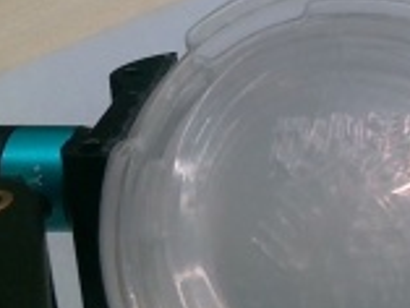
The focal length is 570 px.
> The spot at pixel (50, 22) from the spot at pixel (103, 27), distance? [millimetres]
27
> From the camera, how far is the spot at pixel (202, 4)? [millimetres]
267
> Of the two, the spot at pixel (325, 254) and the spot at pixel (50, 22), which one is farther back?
spot at pixel (50, 22)
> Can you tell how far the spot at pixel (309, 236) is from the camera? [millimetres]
76
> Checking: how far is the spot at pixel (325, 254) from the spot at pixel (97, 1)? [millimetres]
250
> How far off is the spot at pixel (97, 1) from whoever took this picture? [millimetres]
296
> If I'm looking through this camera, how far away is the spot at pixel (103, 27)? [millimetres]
292
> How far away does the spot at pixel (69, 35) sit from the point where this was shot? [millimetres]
292
